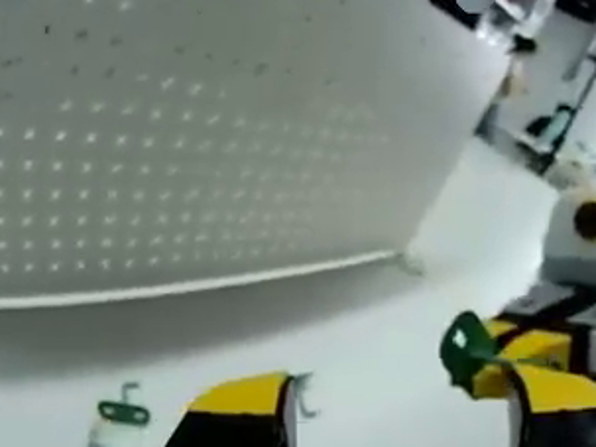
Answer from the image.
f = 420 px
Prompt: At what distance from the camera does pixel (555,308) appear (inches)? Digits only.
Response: 7.9

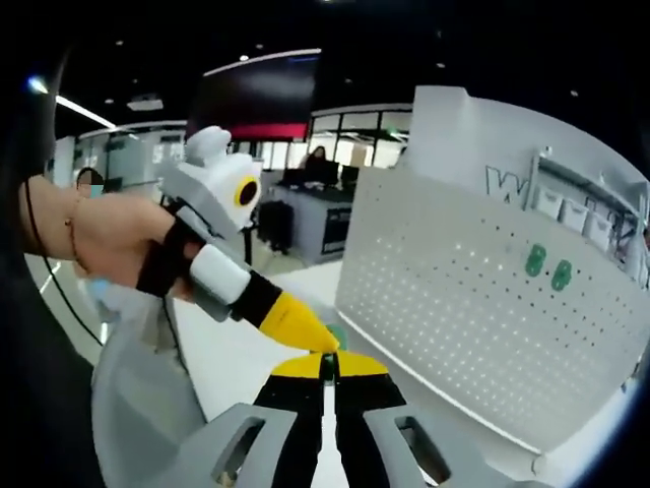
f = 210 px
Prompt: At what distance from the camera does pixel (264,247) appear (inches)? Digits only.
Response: 108.1

